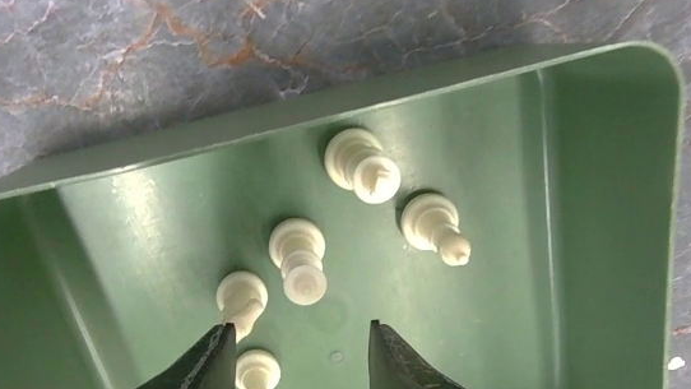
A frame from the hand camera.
Looking down the gripper's axis, how far ahead of the tips is the green tray at (75, 260)? (Unit: inches)
1.6 inches

remaining end effector advance to the small pawn at (429, 216)? (Unit: inches)
1.9 inches

do i go right to grab the small pawn at (429, 216)? Yes or no?
Yes

With a tolerance of 2 inches, is the gripper pointed at the green tray at (75, 260)? Yes or no?
No

